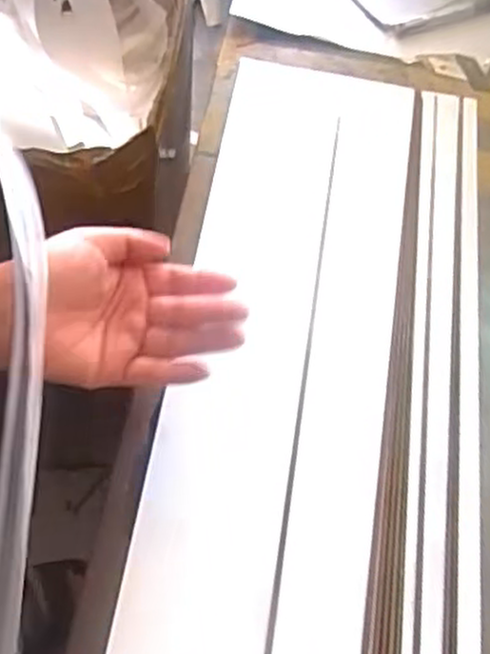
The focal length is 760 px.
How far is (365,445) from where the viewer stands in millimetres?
548

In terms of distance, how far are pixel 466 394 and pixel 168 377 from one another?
21.1cm

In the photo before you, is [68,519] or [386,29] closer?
[386,29]

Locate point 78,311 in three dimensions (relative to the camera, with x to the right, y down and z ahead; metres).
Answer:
(-0.099, -0.009, 0.449)

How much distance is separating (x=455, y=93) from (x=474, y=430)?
0.313 meters

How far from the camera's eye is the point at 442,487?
0.496 m

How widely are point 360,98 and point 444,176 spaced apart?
4.14 inches

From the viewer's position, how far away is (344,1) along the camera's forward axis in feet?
2.367

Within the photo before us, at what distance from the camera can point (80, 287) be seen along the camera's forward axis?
17.52 inches

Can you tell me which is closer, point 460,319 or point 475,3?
point 460,319

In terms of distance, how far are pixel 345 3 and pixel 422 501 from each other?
476 millimetres

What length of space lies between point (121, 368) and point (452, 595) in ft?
0.784

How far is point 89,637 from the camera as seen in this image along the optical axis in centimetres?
43.1

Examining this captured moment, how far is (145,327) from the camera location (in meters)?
0.467

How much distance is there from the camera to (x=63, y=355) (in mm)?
433

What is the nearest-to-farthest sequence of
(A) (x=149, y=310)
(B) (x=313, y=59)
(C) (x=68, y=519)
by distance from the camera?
(A) (x=149, y=310) → (B) (x=313, y=59) → (C) (x=68, y=519)

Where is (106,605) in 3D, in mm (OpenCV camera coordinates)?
(-80, 160, 441)

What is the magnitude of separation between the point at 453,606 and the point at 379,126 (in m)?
0.383

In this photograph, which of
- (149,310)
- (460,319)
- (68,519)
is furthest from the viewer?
(68,519)

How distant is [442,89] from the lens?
0.669m

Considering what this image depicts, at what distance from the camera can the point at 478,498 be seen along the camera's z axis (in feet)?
1.615

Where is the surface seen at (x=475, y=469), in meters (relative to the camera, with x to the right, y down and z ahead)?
(0.149, 0.092, 0.504)
